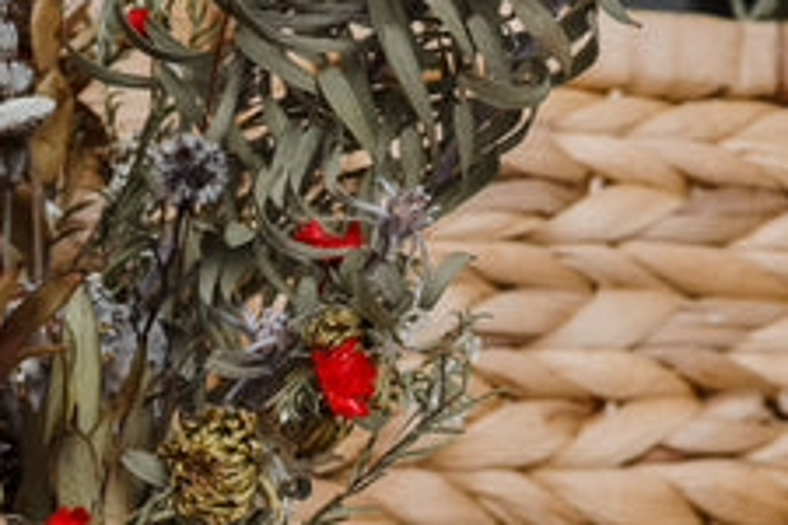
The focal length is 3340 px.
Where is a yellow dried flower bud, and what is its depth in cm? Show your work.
Pixel: (215, 467)
Opposite edges: (208, 523), (222, 411)
Size in the image = sqrt((222 - 208)^2 + (523 - 411)^2) = 113 px
True size ≈ 2.1 cm
Distance from the camera = focal length * true size / size in the image = 3340 * 2.1 / 113 = 62.1 cm
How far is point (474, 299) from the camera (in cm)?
84.0
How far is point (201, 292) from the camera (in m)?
0.66
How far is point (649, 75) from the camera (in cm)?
85.6
